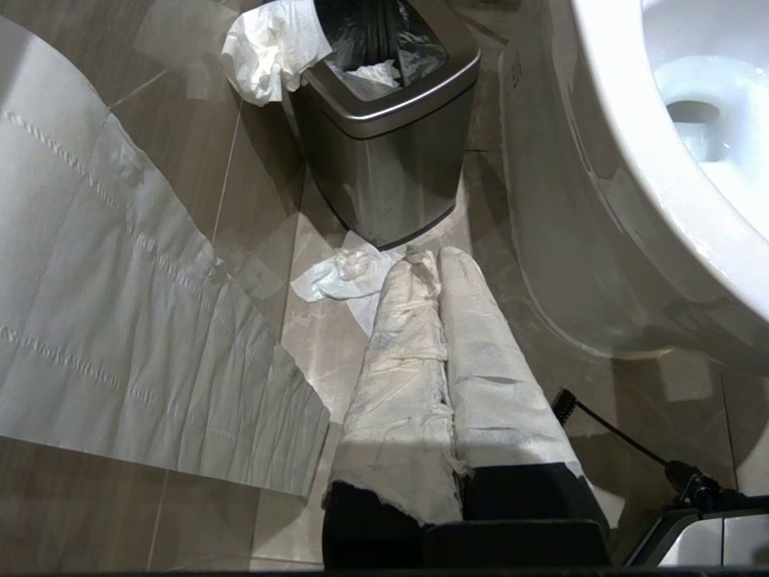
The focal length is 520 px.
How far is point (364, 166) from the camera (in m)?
0.590
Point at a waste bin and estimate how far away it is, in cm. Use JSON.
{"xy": [384, 141], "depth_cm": 54.8}
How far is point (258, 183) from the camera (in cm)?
62.8
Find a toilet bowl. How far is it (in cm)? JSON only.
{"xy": [700, 110], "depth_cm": 57.8}
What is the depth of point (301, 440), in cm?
48.8
